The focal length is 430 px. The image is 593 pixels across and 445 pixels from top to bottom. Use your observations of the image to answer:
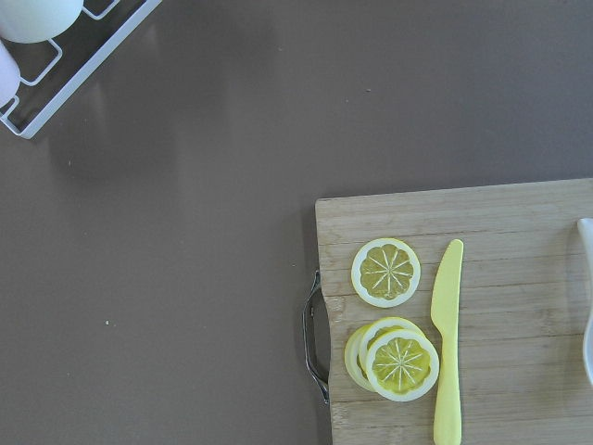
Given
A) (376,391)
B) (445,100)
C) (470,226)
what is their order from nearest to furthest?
(376,391) → (470,226) → (445,100)

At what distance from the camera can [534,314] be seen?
14.19 inches

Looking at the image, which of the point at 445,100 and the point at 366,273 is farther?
the point at 445,100

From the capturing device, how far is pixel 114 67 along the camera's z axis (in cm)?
40.9

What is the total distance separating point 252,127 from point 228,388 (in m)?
0.238

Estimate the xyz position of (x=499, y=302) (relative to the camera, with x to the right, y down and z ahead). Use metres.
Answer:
(0.171, 0.065, 0.362)

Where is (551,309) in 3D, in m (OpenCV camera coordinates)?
(0.213, 0.070, 0.360)

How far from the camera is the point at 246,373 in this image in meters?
0.385

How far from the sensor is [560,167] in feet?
1.255

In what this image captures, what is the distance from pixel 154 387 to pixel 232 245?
14.6cm

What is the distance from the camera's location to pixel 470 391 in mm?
359

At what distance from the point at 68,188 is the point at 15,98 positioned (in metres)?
0.100

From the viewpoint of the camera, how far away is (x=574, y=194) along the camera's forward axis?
365 millimetres

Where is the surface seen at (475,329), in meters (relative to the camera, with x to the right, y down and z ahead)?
(0.150, 0.088, 0.362)

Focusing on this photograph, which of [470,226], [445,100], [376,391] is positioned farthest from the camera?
[445,100]

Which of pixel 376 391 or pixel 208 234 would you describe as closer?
pixel 376 391

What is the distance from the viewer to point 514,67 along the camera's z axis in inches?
15.37

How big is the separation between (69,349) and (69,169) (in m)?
0.167

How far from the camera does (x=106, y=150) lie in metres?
0.404

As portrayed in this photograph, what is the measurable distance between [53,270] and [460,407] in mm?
379

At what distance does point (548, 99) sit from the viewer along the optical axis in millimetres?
387

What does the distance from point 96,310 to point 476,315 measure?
33.6 centimetres

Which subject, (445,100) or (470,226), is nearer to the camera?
(470,226)
